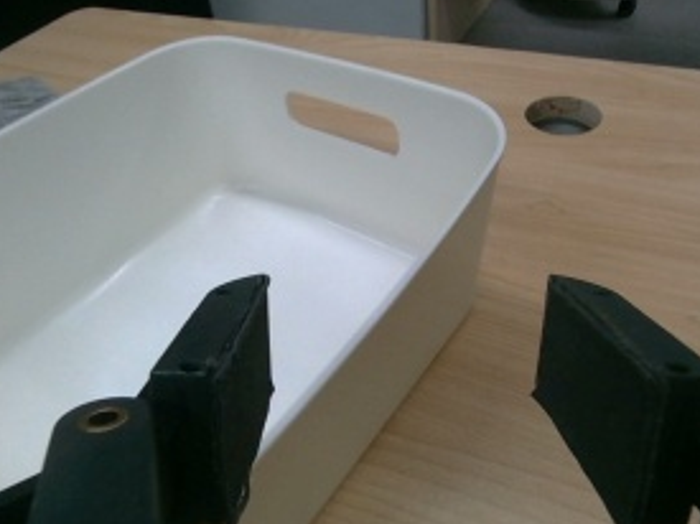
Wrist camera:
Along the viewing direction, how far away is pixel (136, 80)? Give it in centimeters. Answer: approx. 28.2 cm
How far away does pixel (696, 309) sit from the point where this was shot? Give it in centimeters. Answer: approx. 25.2 cm
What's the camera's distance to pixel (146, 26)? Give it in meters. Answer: approx. 0.572 m
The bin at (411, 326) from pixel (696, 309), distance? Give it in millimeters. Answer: approx. 149 mm
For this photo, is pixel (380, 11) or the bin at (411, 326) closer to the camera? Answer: the bin at (411, 326)
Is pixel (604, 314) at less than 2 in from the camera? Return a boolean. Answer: false
